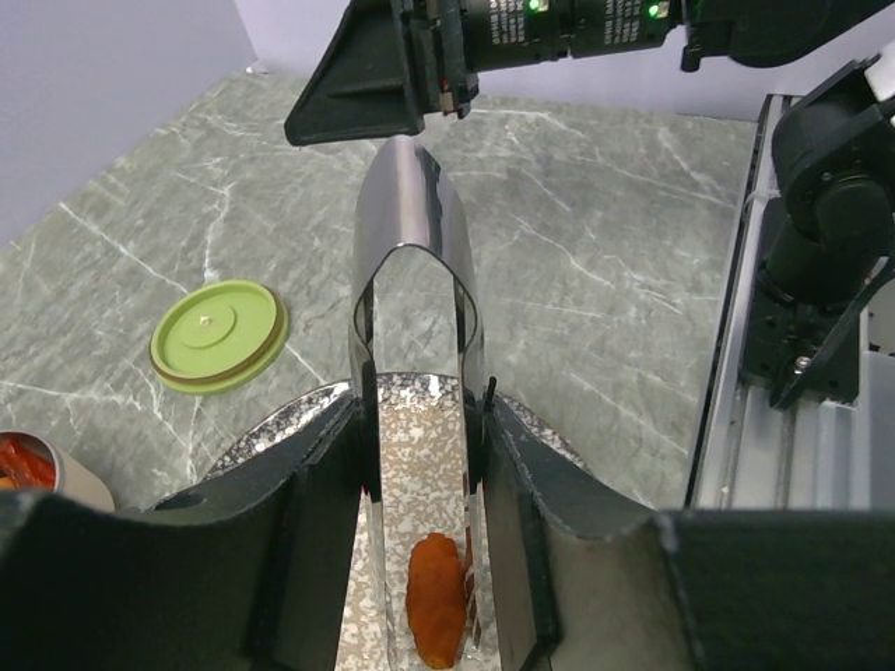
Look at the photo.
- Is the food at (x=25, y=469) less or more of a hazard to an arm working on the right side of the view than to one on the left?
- less
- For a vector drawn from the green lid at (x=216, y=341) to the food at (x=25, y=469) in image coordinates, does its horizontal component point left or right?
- left
